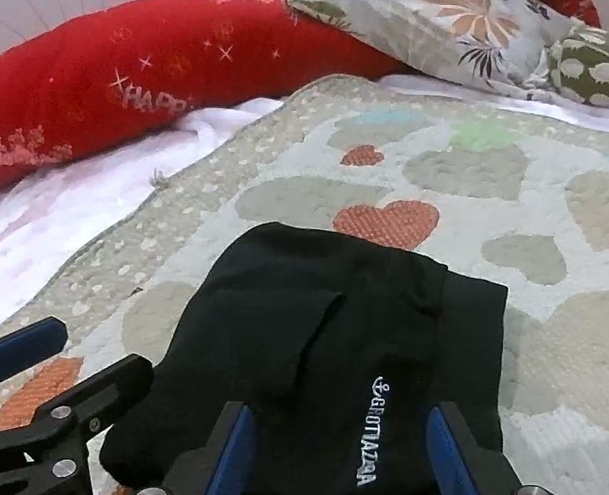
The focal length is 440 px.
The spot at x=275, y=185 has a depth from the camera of 47 centimeters.
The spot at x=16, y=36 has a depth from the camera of 108 centimeters.
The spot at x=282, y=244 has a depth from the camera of 29 centimeters.
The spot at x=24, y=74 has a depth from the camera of 62 centimeters.
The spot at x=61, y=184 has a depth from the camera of 66 centimeters.
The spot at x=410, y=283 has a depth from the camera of 23 centimeters.
